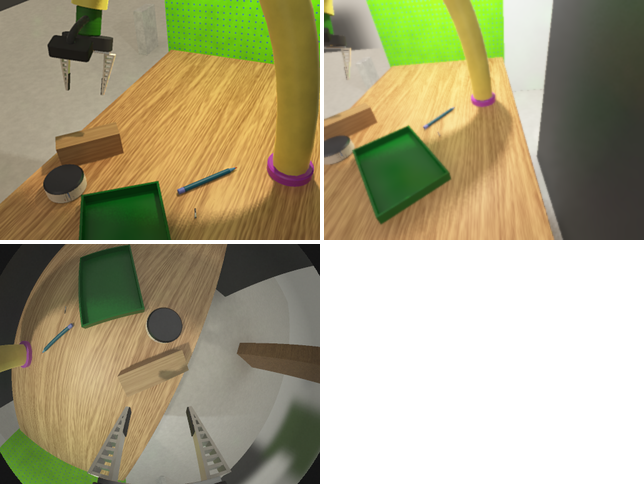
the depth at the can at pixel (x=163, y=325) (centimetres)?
24.4 cm
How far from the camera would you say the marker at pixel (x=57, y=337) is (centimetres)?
20.9 cm
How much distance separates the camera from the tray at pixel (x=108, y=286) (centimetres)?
22.9 cm
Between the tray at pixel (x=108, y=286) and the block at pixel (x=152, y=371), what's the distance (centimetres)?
25.0 cm
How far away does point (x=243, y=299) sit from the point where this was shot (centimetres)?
131.2 cm
